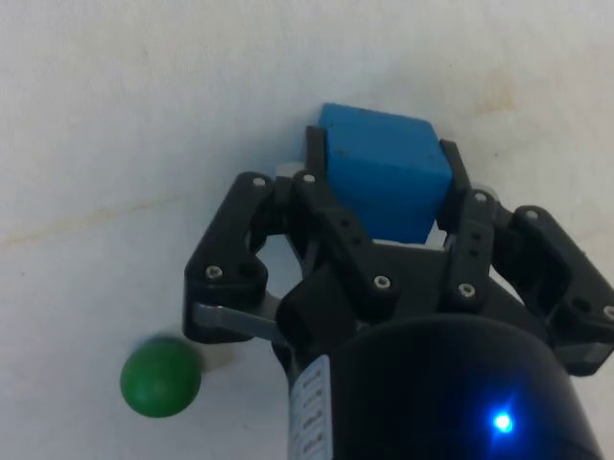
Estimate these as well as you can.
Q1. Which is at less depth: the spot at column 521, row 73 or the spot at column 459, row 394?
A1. The spot at column 459, row 394.

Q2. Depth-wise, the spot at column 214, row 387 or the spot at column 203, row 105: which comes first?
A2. The spot at column 203, row 105.

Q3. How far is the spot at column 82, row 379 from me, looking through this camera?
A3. Approx. 36.6 cm.

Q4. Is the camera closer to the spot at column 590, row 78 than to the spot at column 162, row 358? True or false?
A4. True.

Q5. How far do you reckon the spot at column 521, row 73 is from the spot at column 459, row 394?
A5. Approx. 19.1 cm.

